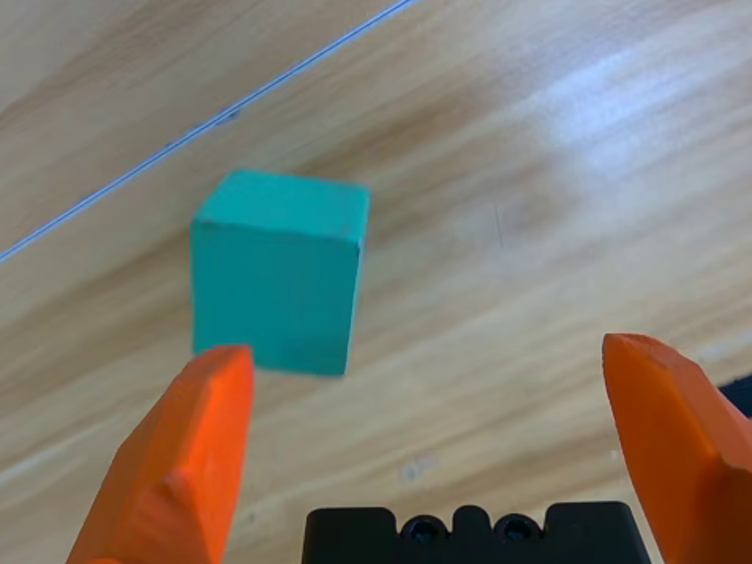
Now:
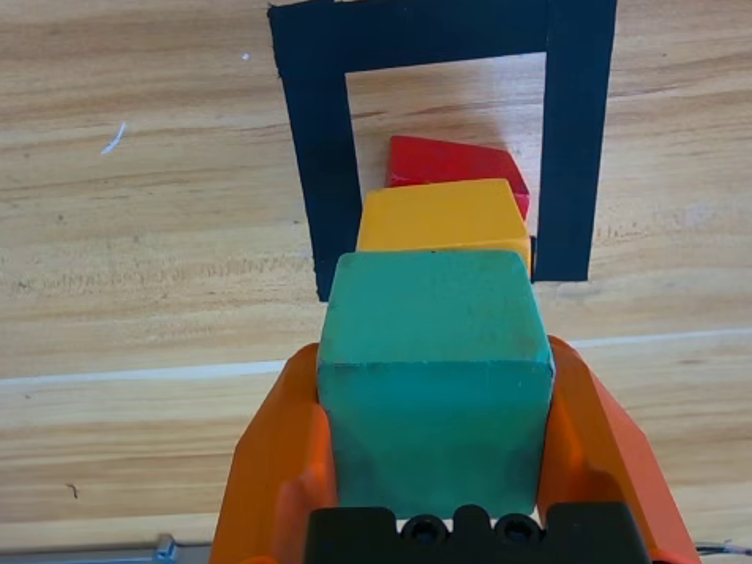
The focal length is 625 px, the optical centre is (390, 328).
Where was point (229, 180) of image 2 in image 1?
hidden
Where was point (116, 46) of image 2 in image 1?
[508, 479]
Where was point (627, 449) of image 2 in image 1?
on the gripper
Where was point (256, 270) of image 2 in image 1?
out of view
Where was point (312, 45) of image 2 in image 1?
hidden
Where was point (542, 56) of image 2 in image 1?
out of view
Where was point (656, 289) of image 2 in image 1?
out of view
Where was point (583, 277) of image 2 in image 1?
out of view
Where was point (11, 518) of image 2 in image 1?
out of view
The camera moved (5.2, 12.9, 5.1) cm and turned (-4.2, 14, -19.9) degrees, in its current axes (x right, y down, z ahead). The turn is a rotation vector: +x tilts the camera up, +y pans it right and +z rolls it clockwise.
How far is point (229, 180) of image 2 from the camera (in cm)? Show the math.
Match in image 1: hidden, so can't triangulate
Estimated depth ≈ 21.3 cm
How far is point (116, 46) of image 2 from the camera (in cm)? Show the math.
Match in image 1: (508, 479)
Lens distortion: small
Corrected for the turn = (508, 479) rotated by (4.2, -14, 19.9) degrees = (307, 435)
Disparity in y = 435 - 46 = 389 px
Pixels from centre = 435 - 328 = 107 px
Depth = (focal length * move down - pixels from centre * move ahead) / disparity = (625 * 12.9 - 107 * 5.1) / 389 = (8062.5 - 545.7) / 389 = 7516.8 / 389 = 19.3 cm
